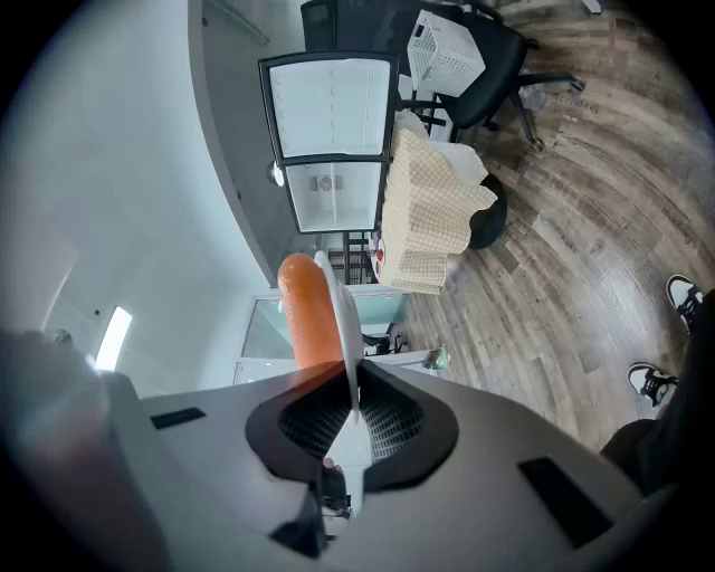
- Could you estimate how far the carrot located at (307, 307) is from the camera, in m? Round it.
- 0.09 m
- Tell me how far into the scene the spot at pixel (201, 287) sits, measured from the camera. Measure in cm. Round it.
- 219 cm
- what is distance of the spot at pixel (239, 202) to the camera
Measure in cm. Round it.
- 150 cm
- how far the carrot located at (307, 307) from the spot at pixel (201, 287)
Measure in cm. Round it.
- 332 cm
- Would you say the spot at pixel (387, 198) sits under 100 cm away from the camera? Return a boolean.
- True
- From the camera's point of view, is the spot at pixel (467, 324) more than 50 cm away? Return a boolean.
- True
